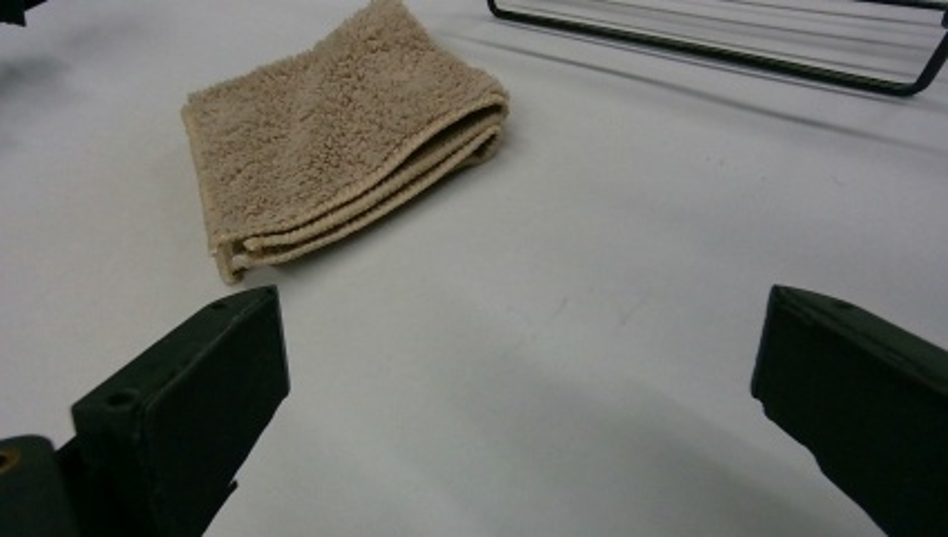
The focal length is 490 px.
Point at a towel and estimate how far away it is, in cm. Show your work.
Pixel: (329, 133)
Edge pixels: (203, 199), (463, 65)
Size in the image = √((463 − 203)² + (199 − 65)²) = 292 px
Real size ≈ 12.2 cm
Distance = focal length × real size ÷ size in the image = 490 × 12.2 ÷ 292 = 20.5 cm
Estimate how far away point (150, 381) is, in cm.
6.0
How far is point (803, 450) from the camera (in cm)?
11.4
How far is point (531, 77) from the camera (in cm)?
23.0
